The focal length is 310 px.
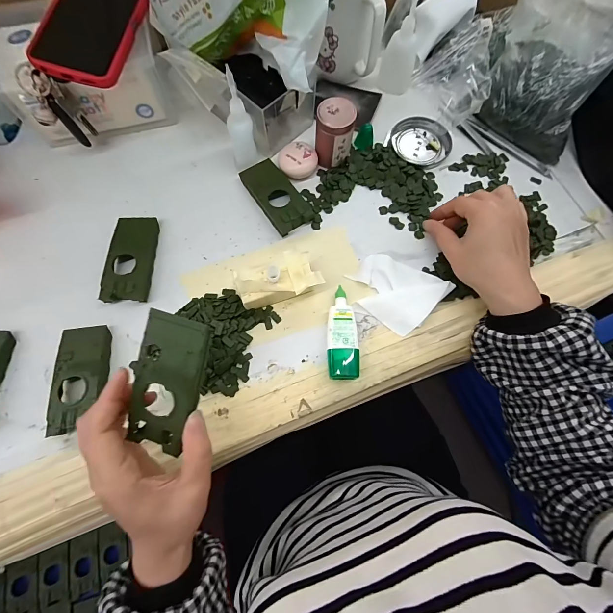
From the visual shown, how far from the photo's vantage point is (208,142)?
414 mm

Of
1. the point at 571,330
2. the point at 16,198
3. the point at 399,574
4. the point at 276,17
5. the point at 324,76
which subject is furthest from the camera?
the point at 324,76

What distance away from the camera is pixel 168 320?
0.217 m

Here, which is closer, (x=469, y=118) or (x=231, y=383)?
(x=231, y=383)

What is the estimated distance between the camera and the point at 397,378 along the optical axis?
32.2cm

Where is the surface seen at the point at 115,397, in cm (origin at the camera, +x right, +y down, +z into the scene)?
(-13.7, 6.6, 21.8)

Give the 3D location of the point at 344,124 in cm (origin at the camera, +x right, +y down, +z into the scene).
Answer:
(4.3, -20.3, 34.6)

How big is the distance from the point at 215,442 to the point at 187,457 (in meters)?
0.087

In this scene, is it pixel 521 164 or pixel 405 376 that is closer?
pixel 405 376

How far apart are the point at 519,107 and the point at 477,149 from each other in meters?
0.059

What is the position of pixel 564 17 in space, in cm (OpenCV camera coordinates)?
(30.5, -34.0, 36.6)

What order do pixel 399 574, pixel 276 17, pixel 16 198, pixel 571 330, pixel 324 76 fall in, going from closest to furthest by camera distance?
pixel 399 574, pixel 571 330, pixel 276 17, pixel 16 198, pixel 324 76

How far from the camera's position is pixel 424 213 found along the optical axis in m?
0.378

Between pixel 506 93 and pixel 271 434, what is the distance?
0.496m

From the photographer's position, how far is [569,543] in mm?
260

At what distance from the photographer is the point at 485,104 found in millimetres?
403

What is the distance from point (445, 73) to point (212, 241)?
0.394 m

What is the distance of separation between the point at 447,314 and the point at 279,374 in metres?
0.196

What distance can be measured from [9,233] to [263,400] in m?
0.374

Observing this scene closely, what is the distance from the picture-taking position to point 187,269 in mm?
355

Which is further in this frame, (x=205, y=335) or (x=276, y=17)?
(x=276, y=17)

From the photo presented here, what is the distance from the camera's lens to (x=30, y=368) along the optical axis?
31.8 cm

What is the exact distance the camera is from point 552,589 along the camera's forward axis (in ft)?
0.535
